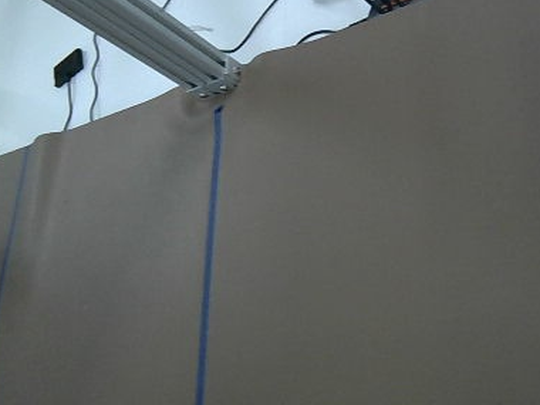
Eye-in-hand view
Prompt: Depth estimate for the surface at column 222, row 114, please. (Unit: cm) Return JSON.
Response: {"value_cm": 78.4}

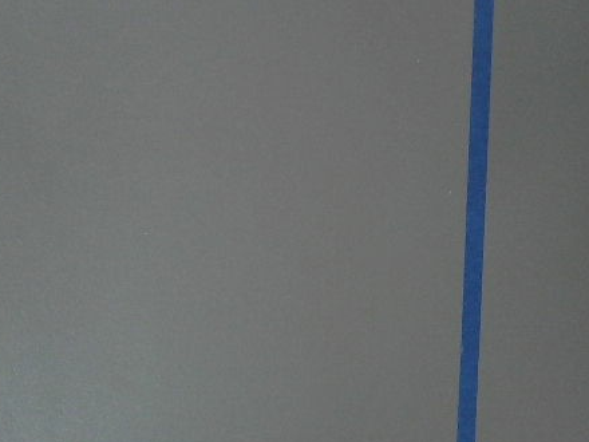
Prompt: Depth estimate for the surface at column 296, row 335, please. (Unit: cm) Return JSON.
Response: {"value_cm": 35.5}

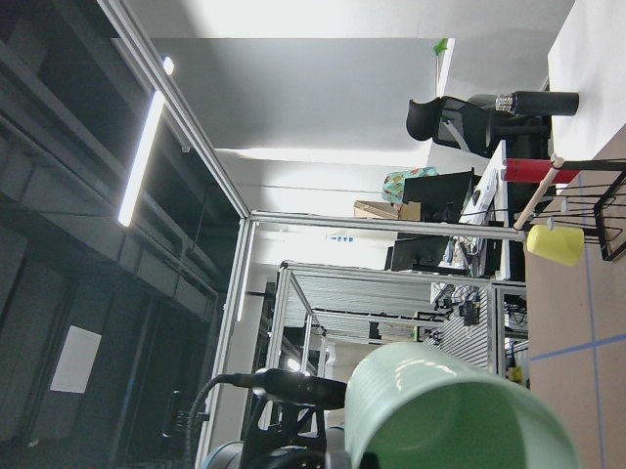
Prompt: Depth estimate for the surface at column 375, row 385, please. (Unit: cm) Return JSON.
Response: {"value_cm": 18.1}

